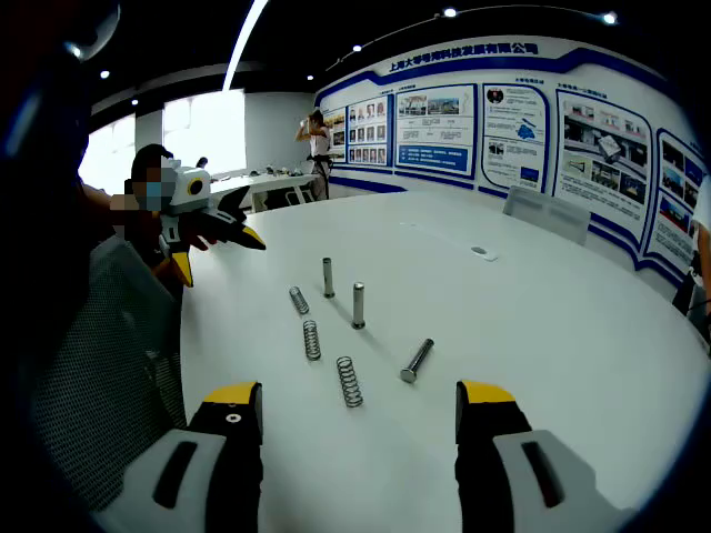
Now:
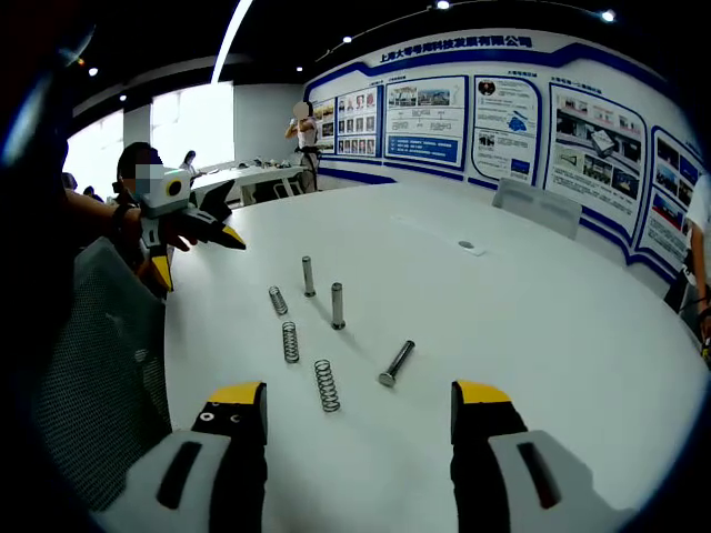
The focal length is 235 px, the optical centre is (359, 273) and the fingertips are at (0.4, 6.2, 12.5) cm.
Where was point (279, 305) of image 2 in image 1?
[300, 305]
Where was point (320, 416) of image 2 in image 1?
[341, 413]
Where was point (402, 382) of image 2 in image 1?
[423, 379]
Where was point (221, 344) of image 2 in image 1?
[240, 342]
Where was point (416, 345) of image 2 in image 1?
[434, 343]
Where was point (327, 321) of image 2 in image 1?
[347, 321]
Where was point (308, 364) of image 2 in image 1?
[329, 361]
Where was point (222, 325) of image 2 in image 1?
[241, 324]
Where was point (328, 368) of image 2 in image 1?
[350, 364]
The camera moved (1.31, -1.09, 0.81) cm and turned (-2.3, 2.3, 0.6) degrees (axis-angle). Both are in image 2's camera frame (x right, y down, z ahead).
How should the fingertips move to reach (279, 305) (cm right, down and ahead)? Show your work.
Same point in image 1: (300, 305)
Lens distortion: too large to triangulate
Depth by eye: about 30.0 cm
Right of the camera: about -10.8 cm
Down from the camera: about 4.3 cm
Offset = (right, down, depth) - fingertips = (-10.8, 4.3, 30.0) - (0.4, 6.2, 12.5) = (-11.2, -1.9, 17.5) cm
Is that point where the fingertips would close? no
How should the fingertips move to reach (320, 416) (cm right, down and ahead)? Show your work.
Same point in image 1: (341, 413)
Lens distortion: too large to triangulate
Depth by eye: about 17.8 cm
Right of the camera: about -3.5 cm
Down from the camera: about 12.7 cm
Offset = (right, down, depth) - fingertips = (-3.5, 12.7, 17.8) - (0.4, 6.2, 12.5) = (-3.9, 6.5, 5.3) cm
Is that point where the fingertips would close? no
